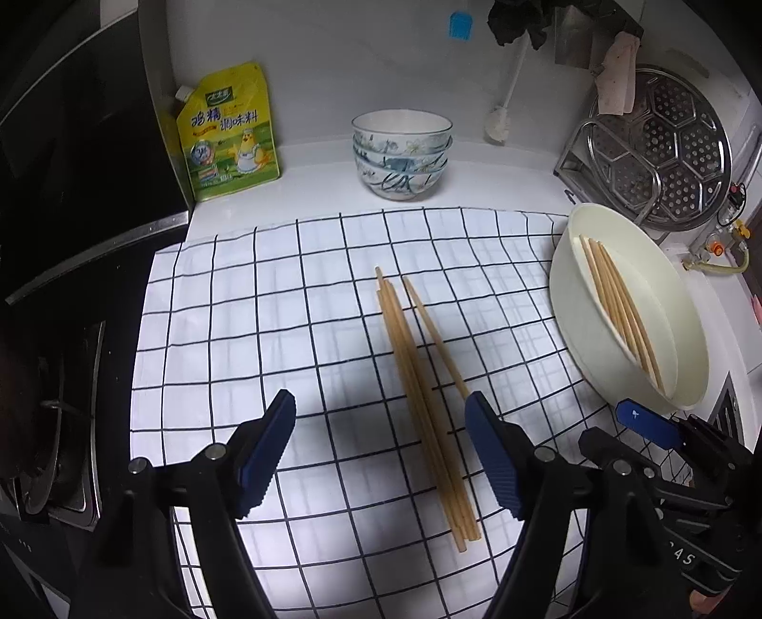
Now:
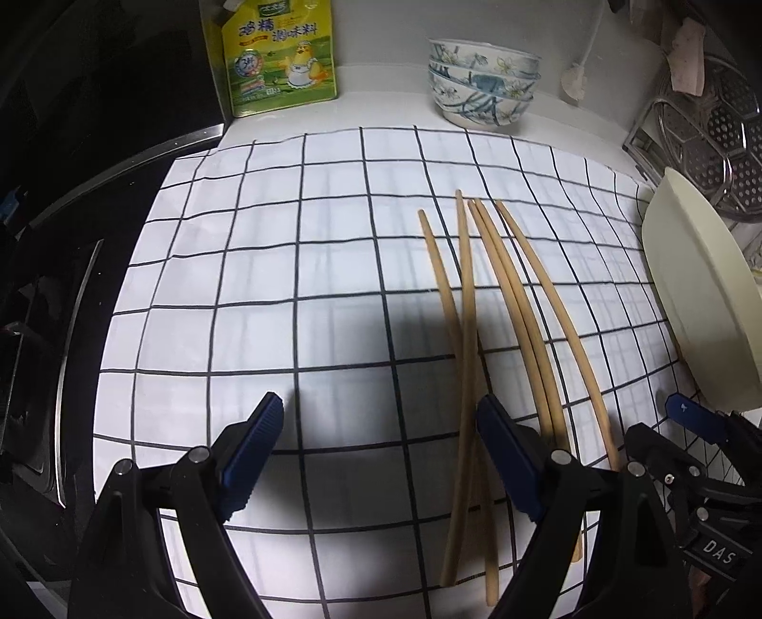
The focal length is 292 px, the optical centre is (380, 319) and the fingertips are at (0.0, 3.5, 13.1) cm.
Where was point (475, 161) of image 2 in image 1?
[389, 240]
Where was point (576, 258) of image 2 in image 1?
[472, 313]
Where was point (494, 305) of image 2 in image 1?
[393, 367]
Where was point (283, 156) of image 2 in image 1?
[240, 254]
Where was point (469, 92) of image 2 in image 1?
[385, 173]
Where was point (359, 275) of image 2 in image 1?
[300, 355]
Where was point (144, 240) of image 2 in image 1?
[145, 330]
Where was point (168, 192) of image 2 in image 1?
[155, 287]
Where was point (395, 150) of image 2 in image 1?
[323, 241]
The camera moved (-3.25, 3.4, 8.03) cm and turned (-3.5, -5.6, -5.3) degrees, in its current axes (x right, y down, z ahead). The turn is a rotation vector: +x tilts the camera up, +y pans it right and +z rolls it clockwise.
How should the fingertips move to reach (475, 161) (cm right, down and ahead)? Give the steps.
In image 1: (389, 240)
Lens distortion: too large to triangulate
Depth ≈ 21.0 cm
Right of the camera ≈ 7.9 cm
Down from the camera ≈ -13.2 cm
From the fingertips = (right, down, depth) - fingertips = (7.9, -13.2, 21.0) - (0.0, 3.5, 13.1) = (7.9, -16.7, 7.9) cm
Would closing now pinch that exact spot? no
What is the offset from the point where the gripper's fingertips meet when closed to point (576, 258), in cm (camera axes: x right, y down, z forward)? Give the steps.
In image 1: (472, 313)
Lens distortion: too large to triangulate
Depth ≈ 18.1 cm
Right of the camera ≈ 14.8 cm
Down from the camera ≈ -4.6 cm
From the fingertips = (right, down, depth) - fingertips = (14.8, -4.6, 18.1) - (0.0, 3.5, 13.1) = (14.8, -8.1, 5.0) cm
Would closing now pinch that exact spot? no
